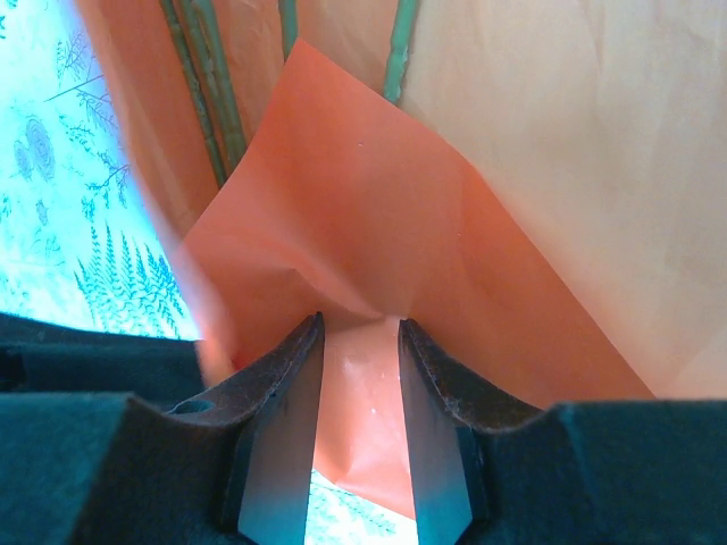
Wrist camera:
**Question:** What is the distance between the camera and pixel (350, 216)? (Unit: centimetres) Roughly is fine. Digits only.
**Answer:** 14

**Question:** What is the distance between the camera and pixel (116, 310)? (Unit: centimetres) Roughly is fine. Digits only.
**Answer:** 30

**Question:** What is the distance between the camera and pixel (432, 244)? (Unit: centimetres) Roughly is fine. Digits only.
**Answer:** 13

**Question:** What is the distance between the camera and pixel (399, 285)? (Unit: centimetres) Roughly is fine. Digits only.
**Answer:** 15

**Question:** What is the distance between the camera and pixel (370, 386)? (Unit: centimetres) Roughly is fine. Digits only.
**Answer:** 17

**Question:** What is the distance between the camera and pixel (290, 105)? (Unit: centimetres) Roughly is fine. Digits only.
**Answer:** 14

